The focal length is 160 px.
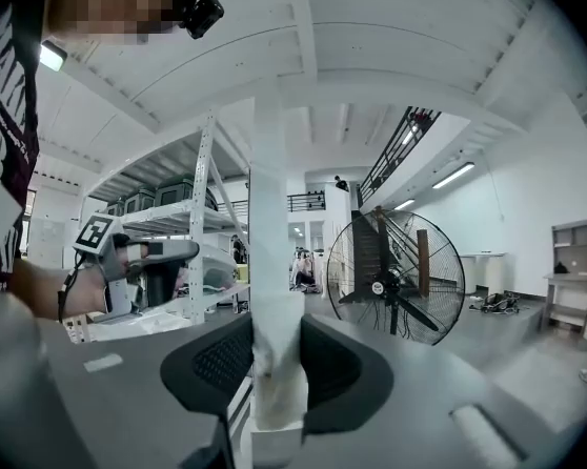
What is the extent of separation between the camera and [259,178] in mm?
1017

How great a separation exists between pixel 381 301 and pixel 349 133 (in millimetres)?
6677

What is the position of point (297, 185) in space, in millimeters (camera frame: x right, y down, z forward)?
(165, -2067, 6552)

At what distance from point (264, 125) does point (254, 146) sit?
20.5 centimetres

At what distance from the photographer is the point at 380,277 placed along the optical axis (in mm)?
737

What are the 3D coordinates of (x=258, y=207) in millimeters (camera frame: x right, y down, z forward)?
(-225, -173, 991)

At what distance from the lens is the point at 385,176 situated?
4.065 metres

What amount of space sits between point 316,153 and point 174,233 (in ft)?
21.611

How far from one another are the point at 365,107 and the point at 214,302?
635.2 cm

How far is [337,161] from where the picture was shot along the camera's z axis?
20.566ft

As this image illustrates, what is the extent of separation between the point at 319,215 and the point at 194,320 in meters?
6.015

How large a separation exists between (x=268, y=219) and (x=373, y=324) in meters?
0.909

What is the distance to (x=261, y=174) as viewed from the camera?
3.343ft

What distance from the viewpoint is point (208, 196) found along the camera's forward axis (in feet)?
2.868

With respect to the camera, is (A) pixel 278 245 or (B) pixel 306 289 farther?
(B) pixel 306 289

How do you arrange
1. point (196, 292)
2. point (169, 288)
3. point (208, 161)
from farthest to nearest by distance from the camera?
1. point (208, 161)
2. point (196, 292)
3. point (169, 288)

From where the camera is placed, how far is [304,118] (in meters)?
4.965

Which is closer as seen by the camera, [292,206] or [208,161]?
[208,161]

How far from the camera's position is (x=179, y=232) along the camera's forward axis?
1.206m

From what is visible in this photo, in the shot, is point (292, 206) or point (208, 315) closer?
point (208, 315)

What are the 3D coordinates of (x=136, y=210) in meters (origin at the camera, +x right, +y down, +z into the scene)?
(-0.954, -0.152, 0.708)

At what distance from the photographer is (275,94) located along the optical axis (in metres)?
1.104

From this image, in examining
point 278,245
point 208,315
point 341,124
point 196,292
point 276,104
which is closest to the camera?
point 196,292
